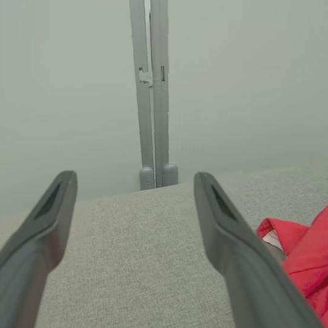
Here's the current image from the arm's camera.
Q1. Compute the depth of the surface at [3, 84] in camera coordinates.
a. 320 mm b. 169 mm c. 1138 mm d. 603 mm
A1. d. 603 mm

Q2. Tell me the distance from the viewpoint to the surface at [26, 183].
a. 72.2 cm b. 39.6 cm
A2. a. 72.2 cm

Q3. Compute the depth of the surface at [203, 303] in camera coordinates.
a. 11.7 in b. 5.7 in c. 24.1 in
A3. a. 11.7 in

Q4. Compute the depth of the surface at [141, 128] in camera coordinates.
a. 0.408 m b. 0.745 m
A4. b. 0.745 m

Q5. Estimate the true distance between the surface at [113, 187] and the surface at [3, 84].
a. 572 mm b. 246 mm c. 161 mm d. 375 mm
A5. d. 375 mm

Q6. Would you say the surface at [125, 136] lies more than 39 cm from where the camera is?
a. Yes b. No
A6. a. Yes

